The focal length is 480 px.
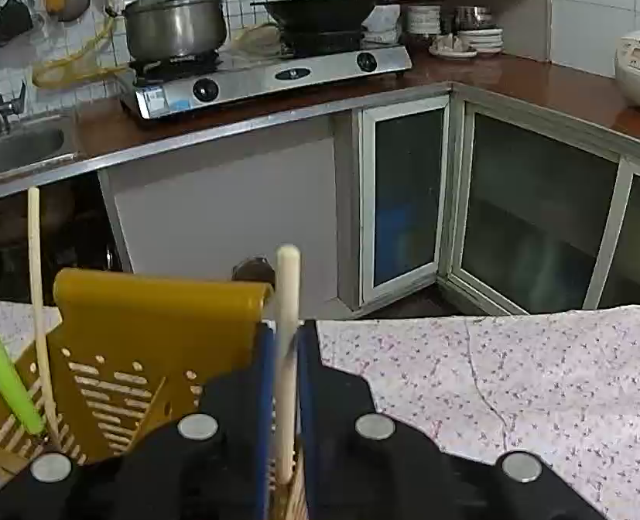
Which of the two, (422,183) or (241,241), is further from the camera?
(422,183)

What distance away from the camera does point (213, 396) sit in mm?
87

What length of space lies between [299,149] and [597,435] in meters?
0.946

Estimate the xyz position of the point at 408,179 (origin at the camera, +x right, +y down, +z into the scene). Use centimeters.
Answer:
(24.1, -21.6, 126.9)

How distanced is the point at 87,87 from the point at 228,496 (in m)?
1.429

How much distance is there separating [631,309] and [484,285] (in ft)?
3.356

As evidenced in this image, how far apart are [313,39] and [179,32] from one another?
1.214 feet

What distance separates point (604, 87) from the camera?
3.761 ft

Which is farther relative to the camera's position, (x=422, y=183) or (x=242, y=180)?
(x=422, y=183)

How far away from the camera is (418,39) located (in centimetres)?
159.7

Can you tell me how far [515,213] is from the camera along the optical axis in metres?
1.216

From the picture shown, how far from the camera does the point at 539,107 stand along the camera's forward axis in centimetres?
97.1

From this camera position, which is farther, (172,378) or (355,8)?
(355,8)

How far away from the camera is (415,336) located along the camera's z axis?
395 millimetres

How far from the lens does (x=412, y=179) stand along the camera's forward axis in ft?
4.189

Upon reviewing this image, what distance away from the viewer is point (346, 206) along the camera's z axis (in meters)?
1.248

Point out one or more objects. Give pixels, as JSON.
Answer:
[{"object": "cream handle", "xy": [287, 368]}]

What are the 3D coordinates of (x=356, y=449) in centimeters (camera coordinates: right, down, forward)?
(0.6, 3.2, 7.5)
